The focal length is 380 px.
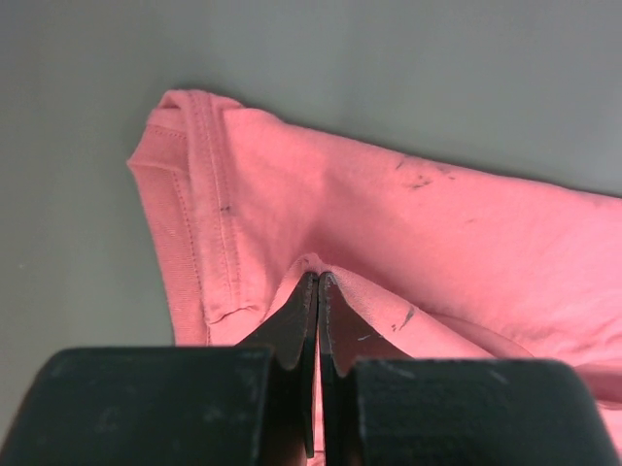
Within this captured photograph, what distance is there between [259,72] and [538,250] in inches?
7.30

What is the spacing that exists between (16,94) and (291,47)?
0.372 ft

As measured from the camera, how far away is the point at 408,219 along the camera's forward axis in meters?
0.194

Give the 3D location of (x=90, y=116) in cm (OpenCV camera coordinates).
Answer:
(-9.5, -5.0, 15.9)

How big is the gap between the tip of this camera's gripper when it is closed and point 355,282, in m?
0.015

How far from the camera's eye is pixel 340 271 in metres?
0.151

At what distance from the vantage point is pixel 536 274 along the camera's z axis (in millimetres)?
228

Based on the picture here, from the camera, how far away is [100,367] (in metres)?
0.033

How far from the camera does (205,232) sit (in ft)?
0.556

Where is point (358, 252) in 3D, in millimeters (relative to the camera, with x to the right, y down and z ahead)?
(21, 10, 194)

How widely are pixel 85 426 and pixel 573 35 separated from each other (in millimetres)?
236

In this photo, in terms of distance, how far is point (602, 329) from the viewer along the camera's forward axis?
0.256 m

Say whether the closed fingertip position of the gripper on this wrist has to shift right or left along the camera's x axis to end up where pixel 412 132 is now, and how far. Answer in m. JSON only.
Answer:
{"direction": "right", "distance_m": 0.046}

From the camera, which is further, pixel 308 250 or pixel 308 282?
pixel 308 250

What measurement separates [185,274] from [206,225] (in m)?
0.034

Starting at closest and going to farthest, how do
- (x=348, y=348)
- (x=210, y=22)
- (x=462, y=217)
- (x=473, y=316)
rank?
1. (x=348, y=348)
2. (x=210, y=22)
3. (x=462, y=217)
4. (x=473, y=316)

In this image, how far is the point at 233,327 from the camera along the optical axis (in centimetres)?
19.2

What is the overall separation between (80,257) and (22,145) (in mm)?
54

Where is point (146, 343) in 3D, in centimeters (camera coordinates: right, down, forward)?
(-9.1, 5.9, 20.1)

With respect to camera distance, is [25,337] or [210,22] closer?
[210,22]

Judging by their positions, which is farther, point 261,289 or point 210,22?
point 261,289

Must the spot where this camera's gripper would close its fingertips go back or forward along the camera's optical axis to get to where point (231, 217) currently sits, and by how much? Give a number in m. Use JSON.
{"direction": "forward", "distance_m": 0.024}

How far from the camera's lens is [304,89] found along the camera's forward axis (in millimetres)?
170

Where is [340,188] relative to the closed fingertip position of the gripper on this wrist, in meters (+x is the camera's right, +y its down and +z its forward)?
(0.011, -0.041, 0.032)

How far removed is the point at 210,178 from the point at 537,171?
17.2cm

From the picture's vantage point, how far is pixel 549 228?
218mm

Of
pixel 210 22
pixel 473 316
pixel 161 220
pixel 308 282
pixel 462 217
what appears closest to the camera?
pixel 308 282
